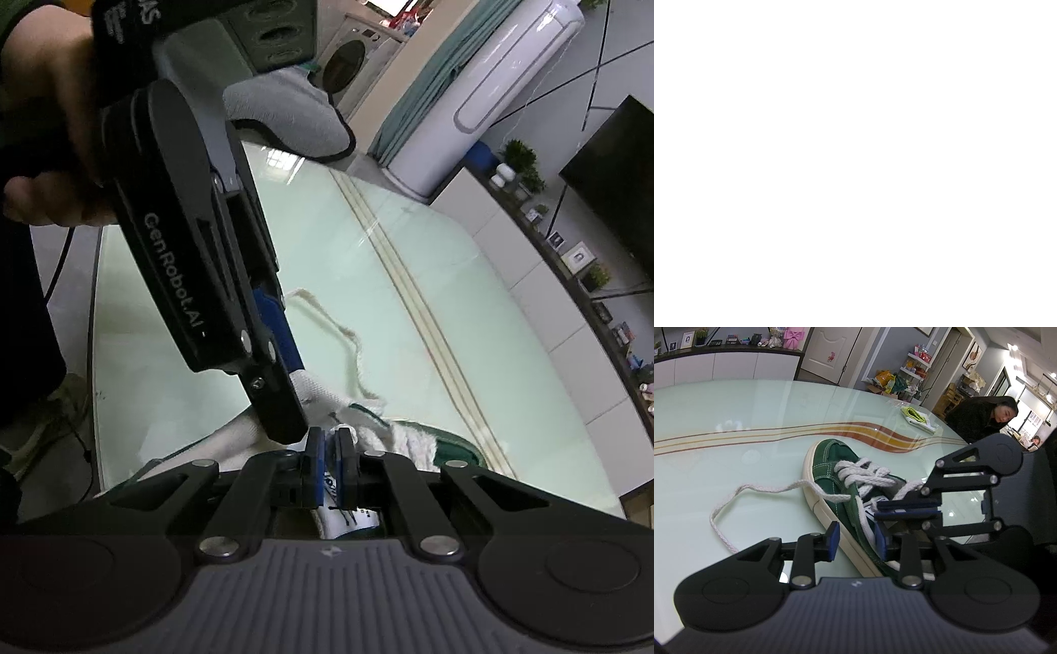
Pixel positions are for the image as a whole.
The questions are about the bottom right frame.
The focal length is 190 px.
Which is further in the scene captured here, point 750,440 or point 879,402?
point 879,402

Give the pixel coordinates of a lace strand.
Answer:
(908, 488)

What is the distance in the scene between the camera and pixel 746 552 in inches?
2.89

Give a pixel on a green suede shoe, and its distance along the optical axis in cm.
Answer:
(830, 467), 22.9 cm

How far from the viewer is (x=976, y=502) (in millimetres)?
431

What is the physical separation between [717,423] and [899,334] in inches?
101.05

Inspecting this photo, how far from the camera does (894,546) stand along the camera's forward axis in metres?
0.097

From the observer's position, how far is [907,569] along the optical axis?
0.068 m

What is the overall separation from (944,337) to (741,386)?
326.5cm

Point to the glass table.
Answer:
(729, 415)

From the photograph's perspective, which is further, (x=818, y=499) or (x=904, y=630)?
(x=818, y=499)

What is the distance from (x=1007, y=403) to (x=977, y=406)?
0.840 ft

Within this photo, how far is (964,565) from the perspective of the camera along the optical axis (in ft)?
0.205

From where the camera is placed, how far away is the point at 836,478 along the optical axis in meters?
0.224

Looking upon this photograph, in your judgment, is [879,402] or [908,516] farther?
[879,402]

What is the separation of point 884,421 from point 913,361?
7.882ft

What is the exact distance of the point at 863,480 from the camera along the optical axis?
0.679ft

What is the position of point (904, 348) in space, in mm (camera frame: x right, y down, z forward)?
(671, -1906, 2058)

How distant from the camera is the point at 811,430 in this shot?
0.356 metres

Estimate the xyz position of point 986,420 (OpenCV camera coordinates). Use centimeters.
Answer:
(96.2, -47.8, 109.5)
